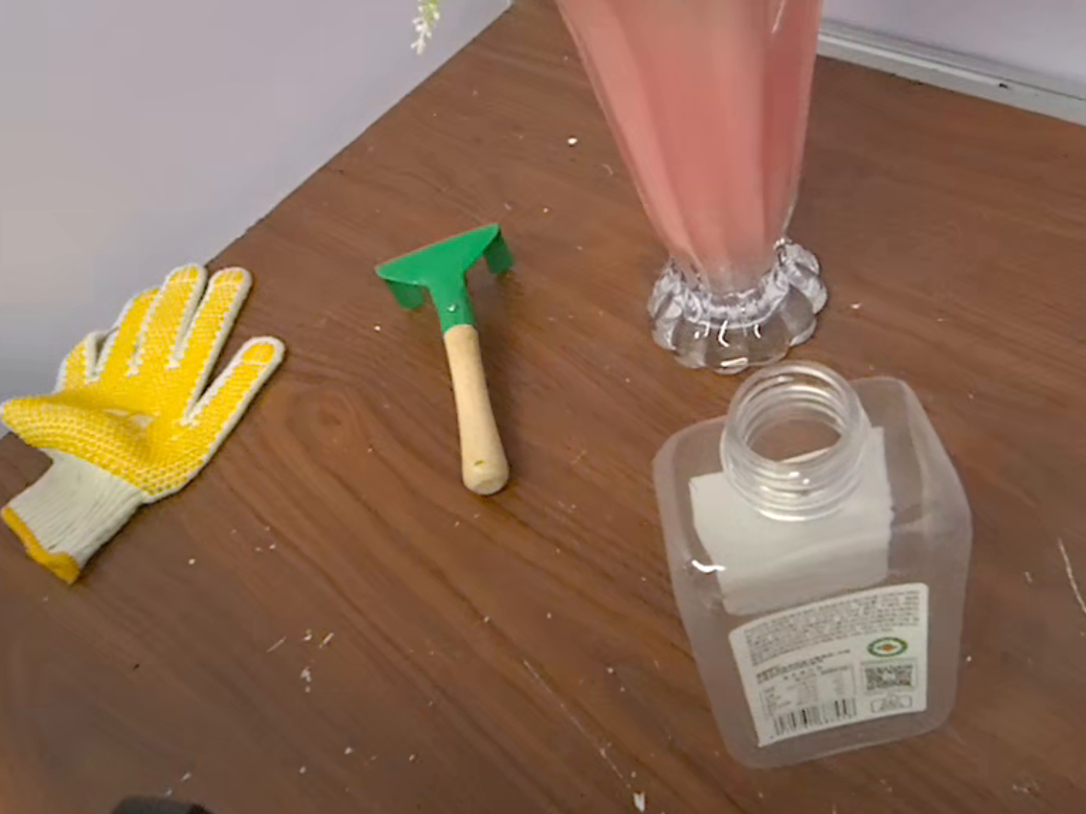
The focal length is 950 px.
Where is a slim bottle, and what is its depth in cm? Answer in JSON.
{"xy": [816, 516], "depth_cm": 26.6}
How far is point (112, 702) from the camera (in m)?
0.450
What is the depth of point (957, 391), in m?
0.454
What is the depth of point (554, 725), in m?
0.398
